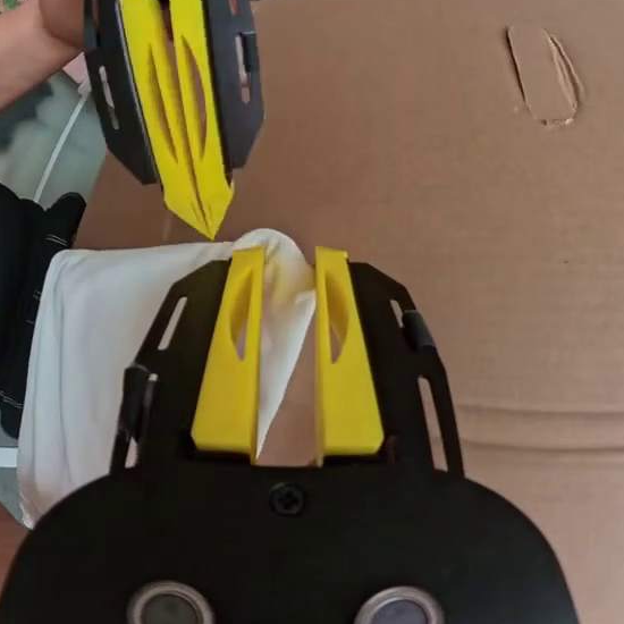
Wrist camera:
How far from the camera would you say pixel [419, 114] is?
roughly 11.4 in
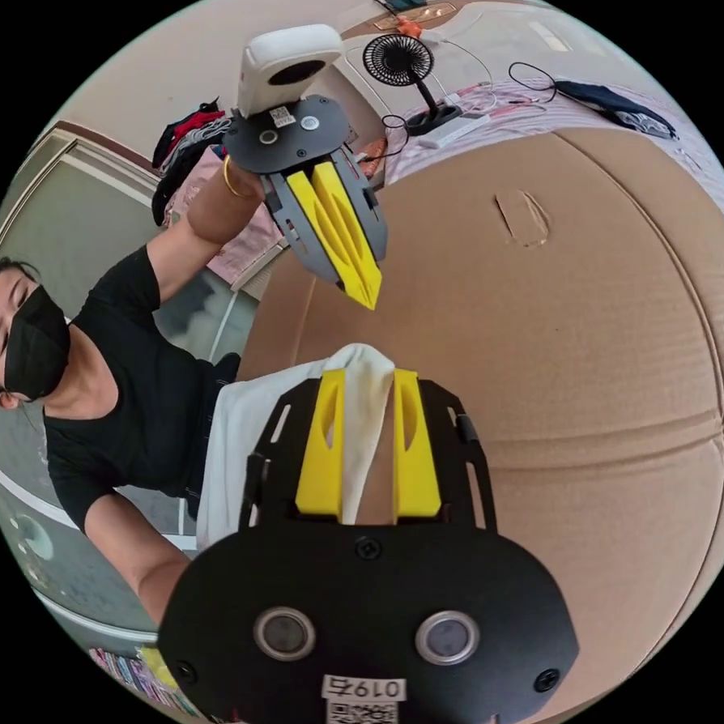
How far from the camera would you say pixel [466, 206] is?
roughly 14.1 in
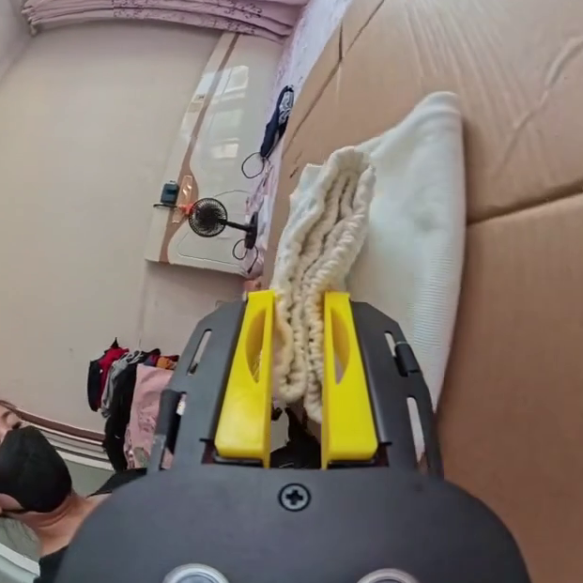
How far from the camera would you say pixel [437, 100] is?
roughly 9.2 in
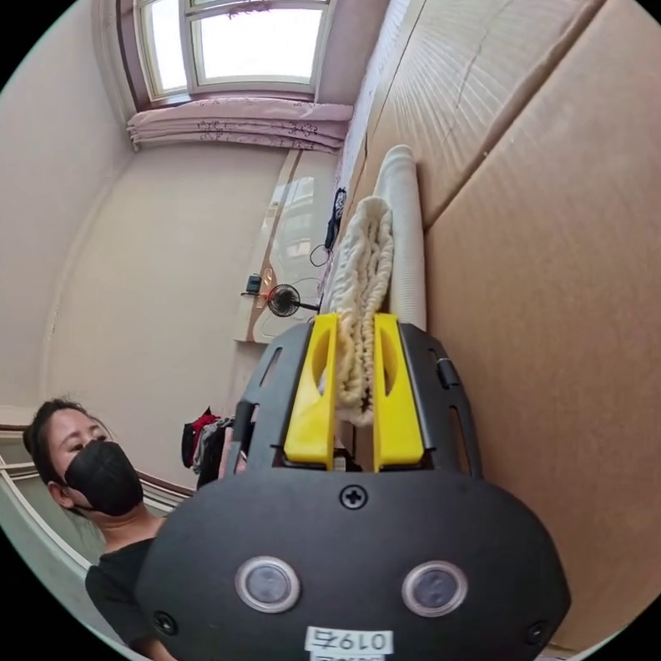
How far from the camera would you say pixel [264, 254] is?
roughly 103.2 in
